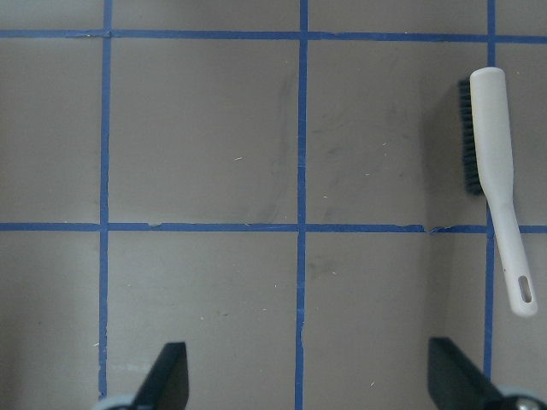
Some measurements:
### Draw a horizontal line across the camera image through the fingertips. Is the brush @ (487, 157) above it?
yes

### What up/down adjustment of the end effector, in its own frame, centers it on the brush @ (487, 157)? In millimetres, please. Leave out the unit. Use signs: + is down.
-82

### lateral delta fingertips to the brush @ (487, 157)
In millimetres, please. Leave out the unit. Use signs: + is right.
222

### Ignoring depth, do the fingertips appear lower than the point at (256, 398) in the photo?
no

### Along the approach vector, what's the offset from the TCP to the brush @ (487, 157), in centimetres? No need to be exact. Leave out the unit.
29

